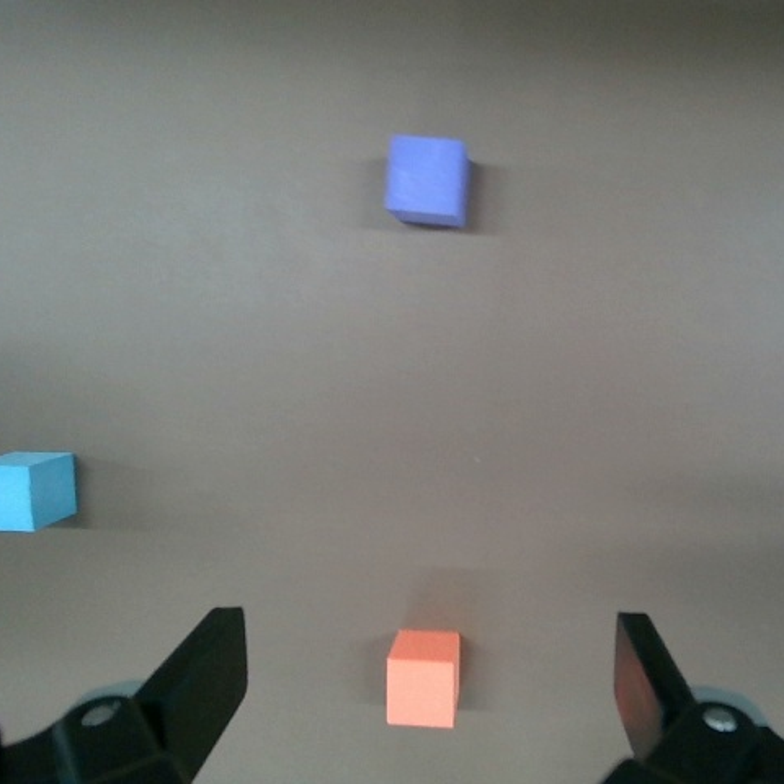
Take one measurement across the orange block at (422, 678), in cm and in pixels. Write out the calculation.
Actual size: about 6.4 cm
Edge pixels: (387, 677), (457, 679)
Size in the image = sqrt((457 - 387)^2 + (679 - 677)^2) = 70 px
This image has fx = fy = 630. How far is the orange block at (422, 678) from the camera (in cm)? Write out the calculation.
Distance = focal length * actual size / size in the image = 630 * 6.4 / 70 = 57.6 cm
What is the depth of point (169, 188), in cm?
59.6
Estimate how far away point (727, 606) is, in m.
0.606
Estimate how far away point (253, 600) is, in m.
0.633
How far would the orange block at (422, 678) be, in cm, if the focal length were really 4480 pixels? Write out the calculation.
Distance = focal length * actual size / size in the image = 4480 * 6.4 / 70 = 409.6 cm
